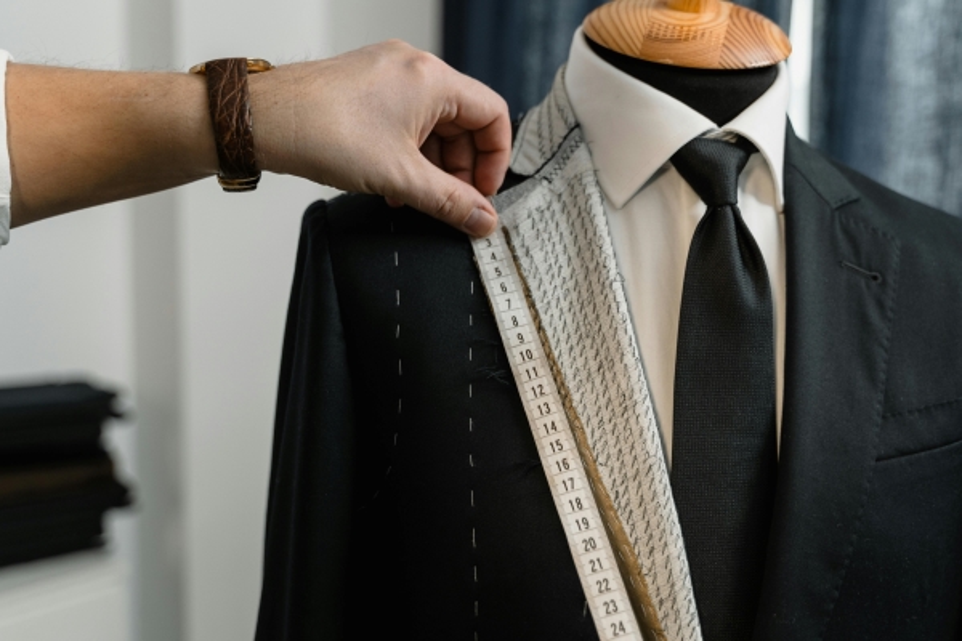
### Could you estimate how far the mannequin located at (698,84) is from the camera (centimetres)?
~74.4 cm.

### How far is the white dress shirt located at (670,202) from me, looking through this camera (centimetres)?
~73.8 cm.

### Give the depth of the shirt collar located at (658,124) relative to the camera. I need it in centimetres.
~72.5 cm.

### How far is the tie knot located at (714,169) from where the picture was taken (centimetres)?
~71.0 cm.

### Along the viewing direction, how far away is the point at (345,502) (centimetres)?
~71.6 cm.

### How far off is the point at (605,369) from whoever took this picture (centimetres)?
~69.8 cm.

